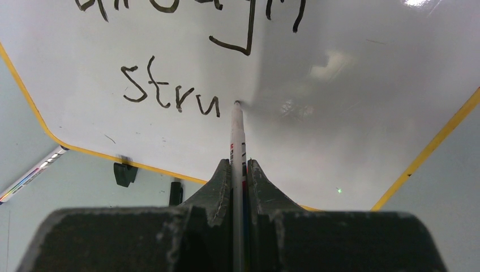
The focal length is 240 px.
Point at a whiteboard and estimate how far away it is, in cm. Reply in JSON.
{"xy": [352, 86], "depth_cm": 15.6}
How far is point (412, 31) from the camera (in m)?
0.129
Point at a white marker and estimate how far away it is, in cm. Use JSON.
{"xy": [237, 145], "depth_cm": 14.5}
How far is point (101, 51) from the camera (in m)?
0.180
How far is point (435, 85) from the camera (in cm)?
14.4
